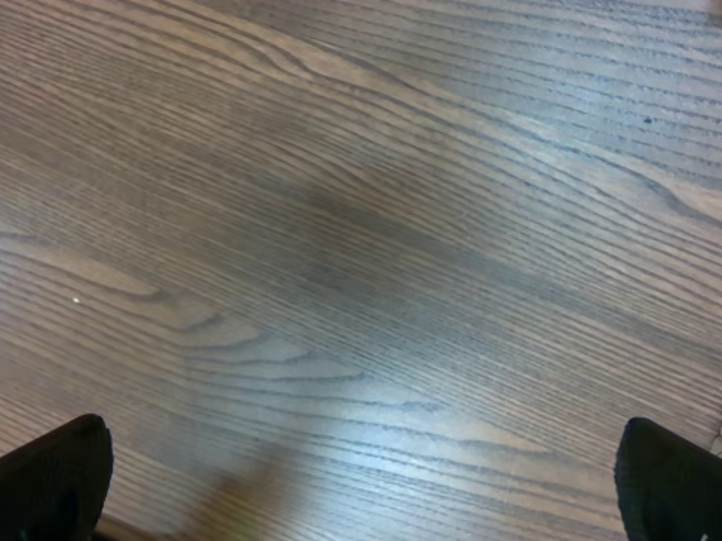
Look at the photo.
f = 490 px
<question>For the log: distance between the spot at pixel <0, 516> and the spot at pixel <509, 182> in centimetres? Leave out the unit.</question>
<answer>24.0</answer>
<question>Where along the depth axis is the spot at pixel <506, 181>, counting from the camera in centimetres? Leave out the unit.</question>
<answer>25.5</answer>
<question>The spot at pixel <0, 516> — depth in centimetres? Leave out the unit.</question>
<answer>6.6</answer>
